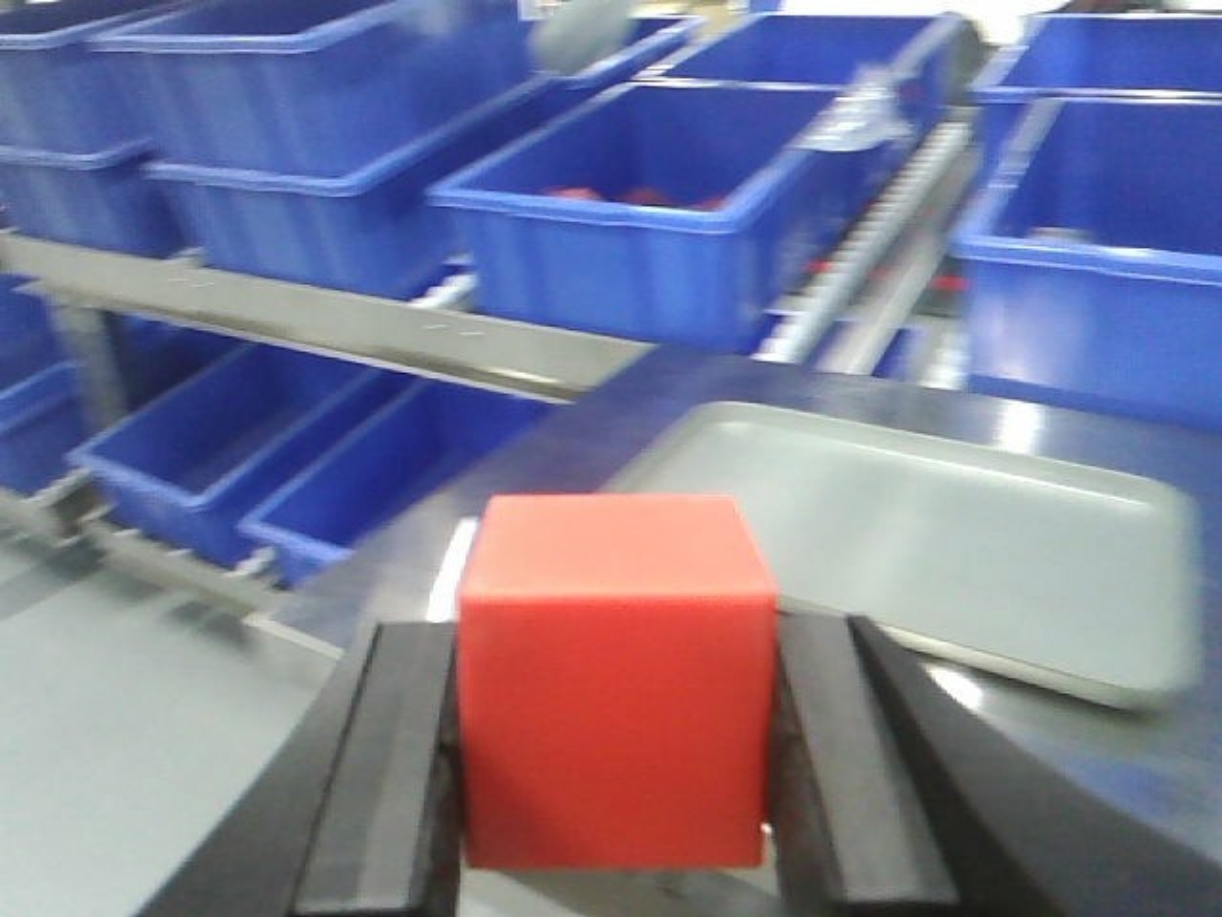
Operator: Scanning this image right to left, as in Arabic, would you reach the grey tray at (1041, 572) after or before the centre?
Robot: Before.
Operator: Suppose a toy car drives from the grey tray at (1041, 572) straight to the photo's left side. Does it have to cross the middle of the photo?
Robot: Yes.
